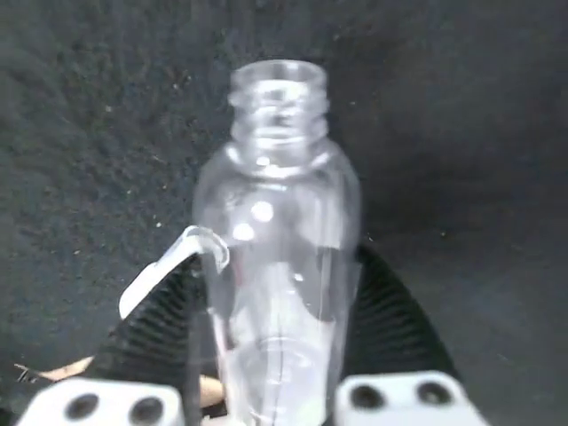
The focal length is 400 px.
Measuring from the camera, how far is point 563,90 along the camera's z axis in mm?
103

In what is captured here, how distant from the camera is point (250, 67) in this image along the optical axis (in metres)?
0.108

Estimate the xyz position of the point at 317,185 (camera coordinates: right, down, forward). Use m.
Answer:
(0.012, -0.007, 0.120)

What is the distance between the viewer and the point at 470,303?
14.6 cm

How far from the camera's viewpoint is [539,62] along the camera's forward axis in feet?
0.329

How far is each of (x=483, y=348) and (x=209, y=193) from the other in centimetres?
12.2

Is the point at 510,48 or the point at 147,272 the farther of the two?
the point at 147,272

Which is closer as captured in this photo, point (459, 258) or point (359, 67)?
point (359, 67)

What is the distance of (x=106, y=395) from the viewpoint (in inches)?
3.00

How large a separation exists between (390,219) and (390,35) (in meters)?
0.056

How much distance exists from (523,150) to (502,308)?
0.063 m

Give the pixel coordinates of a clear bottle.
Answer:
(277,231)

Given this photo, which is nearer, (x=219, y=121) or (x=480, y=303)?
(x=219, y=121)

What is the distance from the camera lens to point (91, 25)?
107 millimetres

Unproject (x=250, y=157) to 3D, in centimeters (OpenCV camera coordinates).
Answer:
(-0.8, -1.5, 11.7)

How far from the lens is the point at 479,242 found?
132 mm

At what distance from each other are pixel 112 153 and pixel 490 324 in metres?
0.147

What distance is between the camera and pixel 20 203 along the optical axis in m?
0.143
